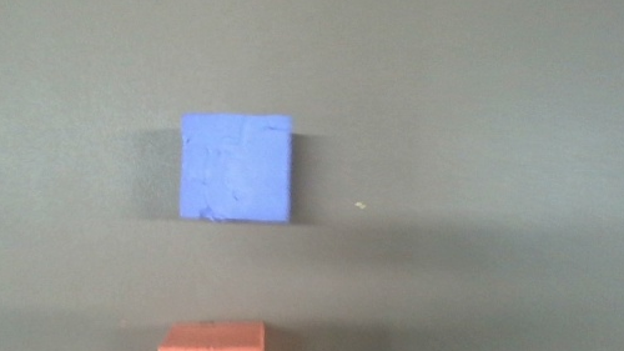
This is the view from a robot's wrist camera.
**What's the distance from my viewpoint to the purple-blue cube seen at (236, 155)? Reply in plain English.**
It's roughly 10.7 in from the lens.

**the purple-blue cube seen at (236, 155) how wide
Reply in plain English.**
It's about 2.4 in across.

